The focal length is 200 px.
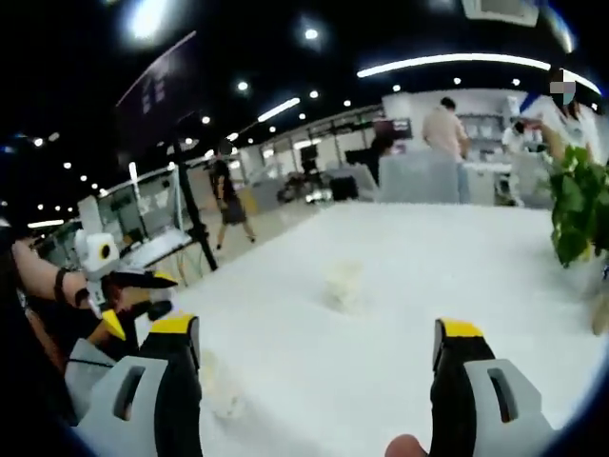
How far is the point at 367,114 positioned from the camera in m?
5.071

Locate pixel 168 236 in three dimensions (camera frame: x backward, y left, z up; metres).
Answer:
(-0.693, 0.614, -0.019)

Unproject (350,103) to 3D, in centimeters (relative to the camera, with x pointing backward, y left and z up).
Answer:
(-471.0, -99.1, 354.7)

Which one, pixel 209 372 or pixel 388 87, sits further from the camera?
pixel 388 87

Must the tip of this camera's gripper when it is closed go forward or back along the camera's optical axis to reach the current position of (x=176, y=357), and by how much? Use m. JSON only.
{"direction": "back", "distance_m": 0.069}

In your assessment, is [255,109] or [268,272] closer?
[268,272]

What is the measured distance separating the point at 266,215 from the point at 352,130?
3418mm

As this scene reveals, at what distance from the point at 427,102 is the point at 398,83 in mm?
846

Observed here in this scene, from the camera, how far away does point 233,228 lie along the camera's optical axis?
4544 millimetres

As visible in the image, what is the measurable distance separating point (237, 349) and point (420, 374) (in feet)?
1.035

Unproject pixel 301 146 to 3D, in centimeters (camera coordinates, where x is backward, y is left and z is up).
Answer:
(-566.2, 40.1, 256.3)

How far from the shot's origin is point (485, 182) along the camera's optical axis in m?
1.810

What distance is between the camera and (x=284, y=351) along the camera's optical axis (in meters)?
0.303

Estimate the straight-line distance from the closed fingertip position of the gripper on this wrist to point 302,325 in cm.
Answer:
26.8

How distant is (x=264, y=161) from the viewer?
557.7cm

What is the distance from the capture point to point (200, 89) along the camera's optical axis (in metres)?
0.408

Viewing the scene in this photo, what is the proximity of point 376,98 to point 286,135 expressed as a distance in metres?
2.804

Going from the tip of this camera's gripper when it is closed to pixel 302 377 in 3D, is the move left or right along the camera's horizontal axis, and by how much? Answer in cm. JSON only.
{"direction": "left", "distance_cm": 3.0}

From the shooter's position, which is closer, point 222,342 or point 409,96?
point 222,342

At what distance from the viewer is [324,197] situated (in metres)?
5.399

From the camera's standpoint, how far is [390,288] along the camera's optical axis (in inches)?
16.03

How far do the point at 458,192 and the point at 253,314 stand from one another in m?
1.013

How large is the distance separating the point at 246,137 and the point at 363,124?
343.0 cm

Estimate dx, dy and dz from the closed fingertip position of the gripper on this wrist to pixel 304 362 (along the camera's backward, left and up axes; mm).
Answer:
(-149, 28, -153)

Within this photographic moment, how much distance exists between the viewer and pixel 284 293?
47.5 cm

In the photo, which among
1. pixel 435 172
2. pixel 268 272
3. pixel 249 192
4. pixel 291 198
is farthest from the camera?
pixel 291 198

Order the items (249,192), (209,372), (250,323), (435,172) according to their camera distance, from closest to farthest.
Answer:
(209,372) < (250,323) < (435,172) < (249,192)
